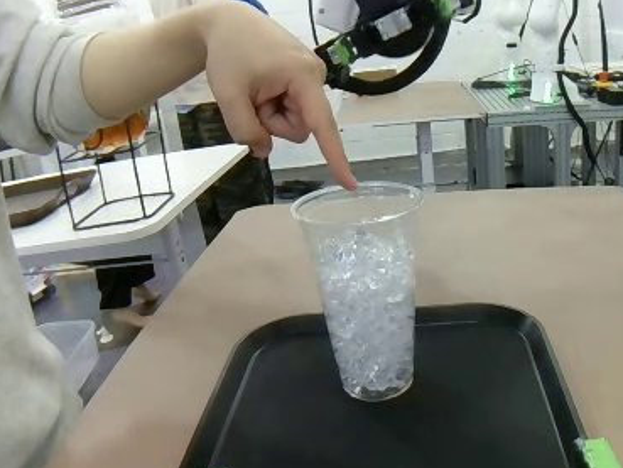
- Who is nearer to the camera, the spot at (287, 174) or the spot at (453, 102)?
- Looks like the spot at (453, 102).
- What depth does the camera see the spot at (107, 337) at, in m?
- 2.52 m or so.
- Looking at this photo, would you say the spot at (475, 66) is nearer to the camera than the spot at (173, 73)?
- no
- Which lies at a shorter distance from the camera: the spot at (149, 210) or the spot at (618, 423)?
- The spot at (618, 423), it seems.
